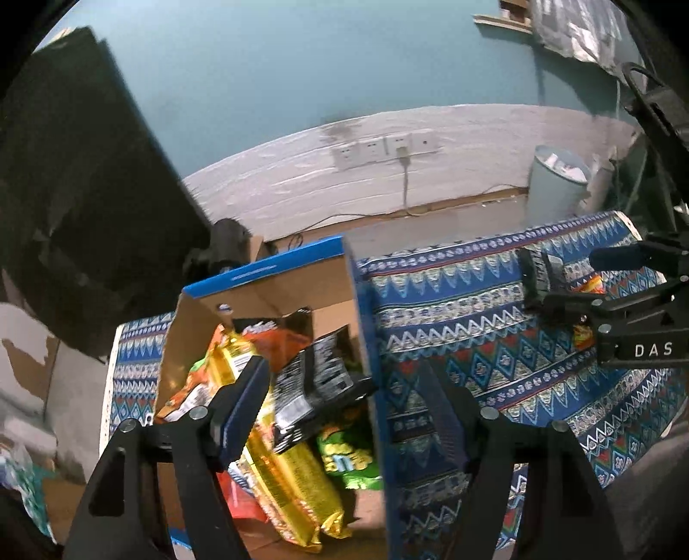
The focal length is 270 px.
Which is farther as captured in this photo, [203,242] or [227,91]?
[203,242]

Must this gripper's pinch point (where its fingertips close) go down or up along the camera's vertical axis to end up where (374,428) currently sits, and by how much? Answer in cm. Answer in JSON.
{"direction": "down", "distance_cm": 5.3}

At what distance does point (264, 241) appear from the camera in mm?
1001

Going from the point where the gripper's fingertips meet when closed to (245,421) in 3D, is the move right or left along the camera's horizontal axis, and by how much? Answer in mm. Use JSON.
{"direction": "left", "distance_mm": 36}

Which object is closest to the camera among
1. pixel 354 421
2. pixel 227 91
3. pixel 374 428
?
pixel 374 428

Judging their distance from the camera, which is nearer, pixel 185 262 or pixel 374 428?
pixel 374 428

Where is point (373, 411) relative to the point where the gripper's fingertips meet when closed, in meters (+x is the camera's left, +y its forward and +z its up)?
(-0.020, 0.029, -0.044)

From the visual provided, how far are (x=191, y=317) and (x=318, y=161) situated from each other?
647 millimetres

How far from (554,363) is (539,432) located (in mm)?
286

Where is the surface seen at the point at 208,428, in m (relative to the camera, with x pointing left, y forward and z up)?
(0.045, 0.071, -0.046)

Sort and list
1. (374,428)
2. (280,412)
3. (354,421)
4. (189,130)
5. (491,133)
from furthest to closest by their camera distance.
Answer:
(491,133) > (189,130) > (354,421) > (280,412) > (374,428)

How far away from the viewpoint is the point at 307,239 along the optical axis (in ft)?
3.295

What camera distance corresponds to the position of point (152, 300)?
1.867 feet

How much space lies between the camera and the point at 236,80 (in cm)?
50.5

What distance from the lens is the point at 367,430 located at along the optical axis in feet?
0.692

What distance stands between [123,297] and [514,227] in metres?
1.265

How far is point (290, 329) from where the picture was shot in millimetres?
304

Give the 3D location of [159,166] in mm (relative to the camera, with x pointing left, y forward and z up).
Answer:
(561, 601, 382)

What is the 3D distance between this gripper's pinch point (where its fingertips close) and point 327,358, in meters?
0.072

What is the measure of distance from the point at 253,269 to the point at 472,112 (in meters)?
0.829

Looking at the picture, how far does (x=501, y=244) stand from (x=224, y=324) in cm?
43.4

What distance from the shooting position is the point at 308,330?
0.338m

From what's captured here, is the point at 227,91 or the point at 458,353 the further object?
the point at 227,91

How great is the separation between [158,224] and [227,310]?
0.501 meters

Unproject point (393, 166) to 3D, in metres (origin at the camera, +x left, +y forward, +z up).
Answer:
(-0.168, 0.801, 0.411)

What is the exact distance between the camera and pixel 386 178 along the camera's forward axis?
0.838m

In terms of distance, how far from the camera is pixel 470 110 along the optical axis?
626 mm
